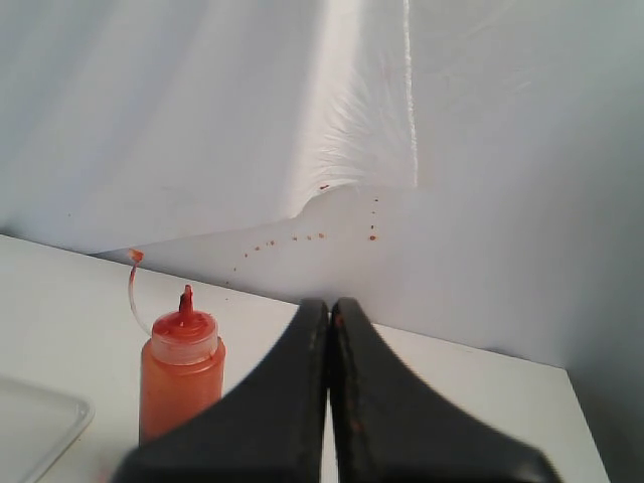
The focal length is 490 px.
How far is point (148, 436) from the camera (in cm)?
43.8
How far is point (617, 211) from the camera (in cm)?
70.2
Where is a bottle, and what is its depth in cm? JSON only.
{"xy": [184, 351], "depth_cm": 41.2}
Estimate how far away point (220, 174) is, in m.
0.778
